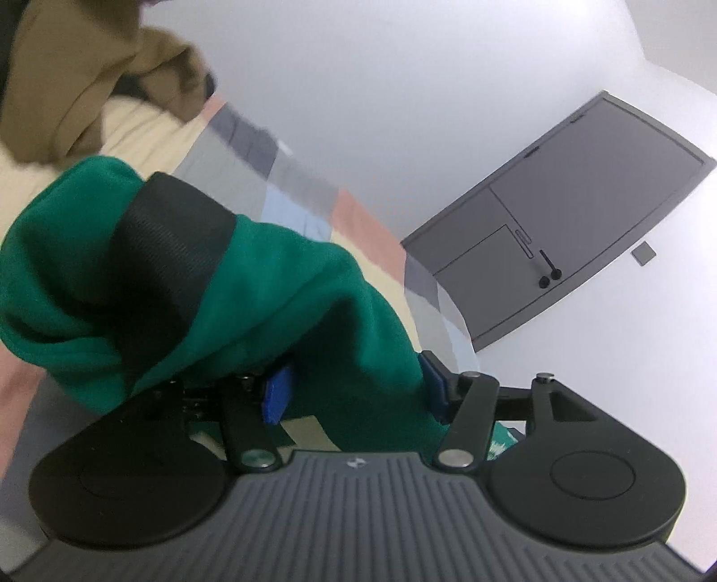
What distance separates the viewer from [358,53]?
4.457 feet

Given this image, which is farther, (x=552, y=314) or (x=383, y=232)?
(x=552, y=314)

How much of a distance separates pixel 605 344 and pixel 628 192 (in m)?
0.798

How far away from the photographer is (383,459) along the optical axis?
0.062 meters

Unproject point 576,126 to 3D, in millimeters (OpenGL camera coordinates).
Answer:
(1349, 1001, -1579)

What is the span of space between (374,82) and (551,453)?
5.894 ft

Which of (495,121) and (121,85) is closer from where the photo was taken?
(121,85)

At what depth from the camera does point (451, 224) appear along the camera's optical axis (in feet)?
6.564

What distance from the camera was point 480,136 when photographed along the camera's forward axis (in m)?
1.764

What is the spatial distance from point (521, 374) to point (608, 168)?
119.9 centimetres

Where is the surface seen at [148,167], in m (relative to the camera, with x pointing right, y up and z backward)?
(-0.306, 0.173, -0.388)

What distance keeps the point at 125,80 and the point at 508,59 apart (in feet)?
6.105

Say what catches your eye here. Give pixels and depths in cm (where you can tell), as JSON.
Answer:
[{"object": "broad black ribbed band", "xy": [166, 242]}, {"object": "green garment", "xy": [278, 287]}, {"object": "grey door", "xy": [560, 215], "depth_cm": 147.1}]

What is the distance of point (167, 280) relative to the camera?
2.86 inches

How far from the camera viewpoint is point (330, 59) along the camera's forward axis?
4.470ft

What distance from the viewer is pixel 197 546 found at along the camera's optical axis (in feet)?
0.117

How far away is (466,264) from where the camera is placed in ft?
5.833

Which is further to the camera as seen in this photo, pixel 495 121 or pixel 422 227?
pixel 422 227
